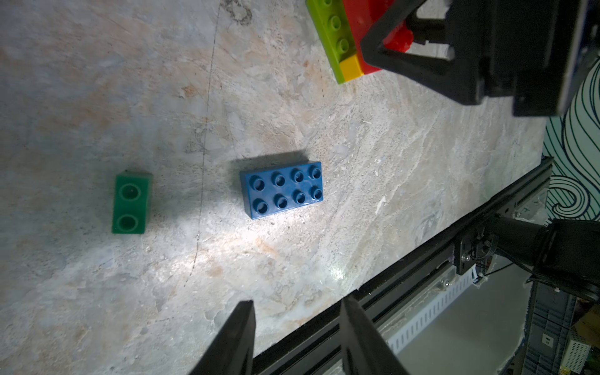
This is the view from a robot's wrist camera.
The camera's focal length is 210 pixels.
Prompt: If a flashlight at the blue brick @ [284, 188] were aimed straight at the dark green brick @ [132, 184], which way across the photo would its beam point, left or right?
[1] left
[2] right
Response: 1

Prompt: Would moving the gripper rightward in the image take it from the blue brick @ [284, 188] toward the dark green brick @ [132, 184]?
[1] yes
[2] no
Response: 2

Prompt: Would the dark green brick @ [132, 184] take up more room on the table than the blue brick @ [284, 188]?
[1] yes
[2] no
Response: 2

